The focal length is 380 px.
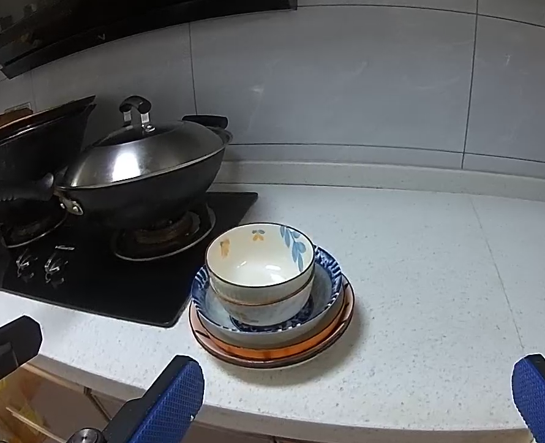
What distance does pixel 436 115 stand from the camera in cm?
77.0

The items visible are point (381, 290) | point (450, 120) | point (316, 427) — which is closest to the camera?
point (316, 427)

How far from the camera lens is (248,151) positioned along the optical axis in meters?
0.95

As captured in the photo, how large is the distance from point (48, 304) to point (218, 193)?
48.6 centimetres

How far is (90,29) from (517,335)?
1135 mm

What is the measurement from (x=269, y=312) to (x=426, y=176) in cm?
59.3

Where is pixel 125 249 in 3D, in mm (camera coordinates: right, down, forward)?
(-296, 50, 711)

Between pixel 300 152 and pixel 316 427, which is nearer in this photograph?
pixel 316 427

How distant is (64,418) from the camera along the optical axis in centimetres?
64.1

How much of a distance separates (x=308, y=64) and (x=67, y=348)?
740mm

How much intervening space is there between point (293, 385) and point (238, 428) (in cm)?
9.2

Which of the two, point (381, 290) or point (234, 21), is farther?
point (234, 21)

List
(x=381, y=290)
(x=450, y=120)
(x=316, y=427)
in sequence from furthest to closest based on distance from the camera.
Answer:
(x=450, y=120), (x=381, y=290), (x=316, y=427)

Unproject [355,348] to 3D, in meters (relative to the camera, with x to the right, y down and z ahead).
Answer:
(0.103, 0.164, 0.456)

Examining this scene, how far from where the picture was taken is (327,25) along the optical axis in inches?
29.43

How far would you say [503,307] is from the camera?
1.557 ft

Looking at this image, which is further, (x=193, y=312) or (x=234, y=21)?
(x=234, y=21)

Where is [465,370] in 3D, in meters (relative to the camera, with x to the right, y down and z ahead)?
(0.231, 0.184, 0.391)

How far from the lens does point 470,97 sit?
2.380 feet

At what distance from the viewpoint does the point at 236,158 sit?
966 mm

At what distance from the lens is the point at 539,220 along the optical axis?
681 millimetres

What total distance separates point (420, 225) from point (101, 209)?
593 millimetres

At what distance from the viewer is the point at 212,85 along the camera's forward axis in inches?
35.02
